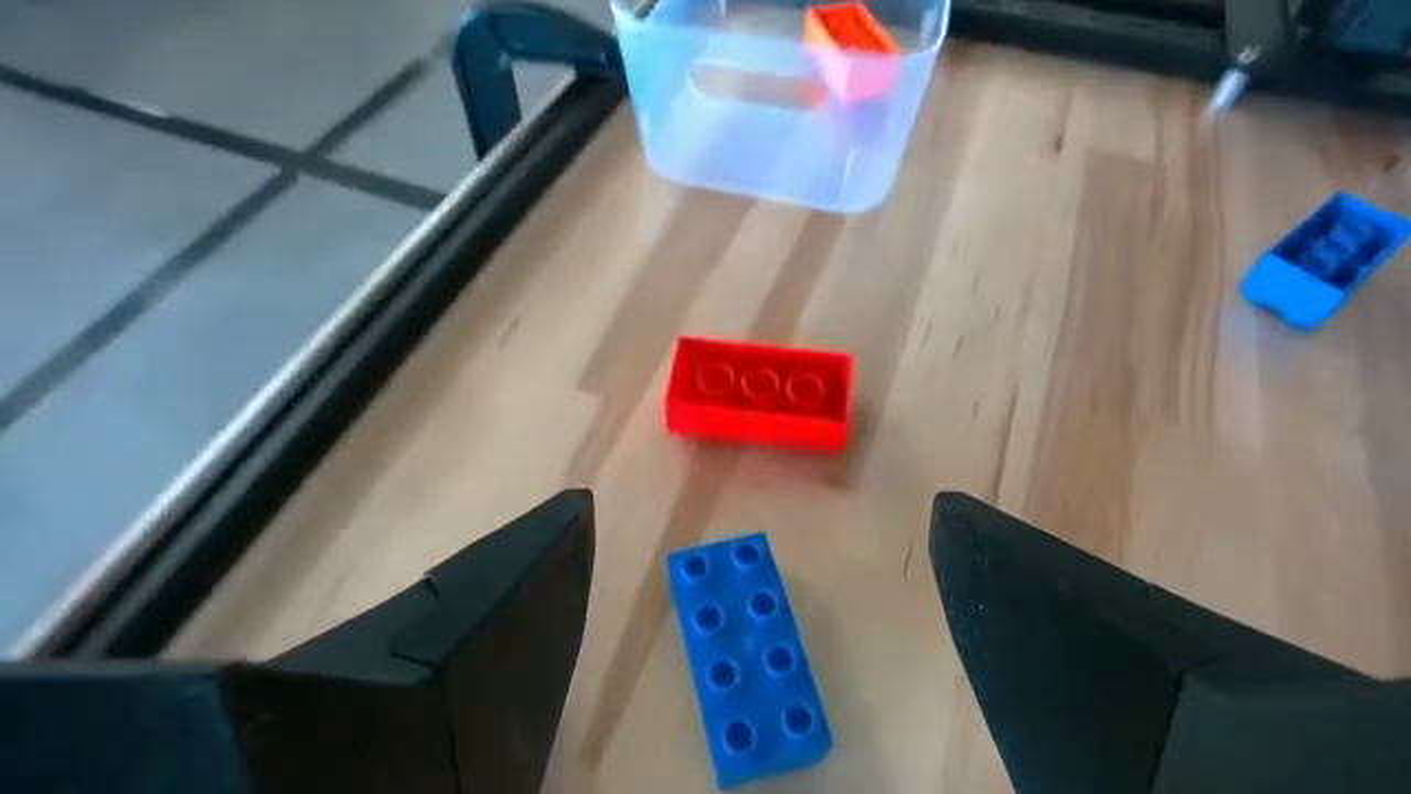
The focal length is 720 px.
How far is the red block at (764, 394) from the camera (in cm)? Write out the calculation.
Physical size ≈ 6.3 cm
Edge pixels: (669, 384), (849, 404)
Apparent size = √((849 − 669)² + (404 − 384)²) = 181 px
Distance from the camera = focal length × physical size / apparent size = 720 × 6.3 / 181 = 25.1 cm
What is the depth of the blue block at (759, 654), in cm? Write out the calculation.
Physical size ≈ 3.2 cm
Edge pixels: (690, 671), (801, 644)
Apparent size = √((801 − 690)² + (671 − 644)²) = 114 px
Distance from the camera = focal length × physical size / apparent size = 720 × 3.2 / 114 = 20.2 cm
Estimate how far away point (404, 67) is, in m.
2.097
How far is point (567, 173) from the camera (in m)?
0.356
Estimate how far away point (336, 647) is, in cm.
6.1
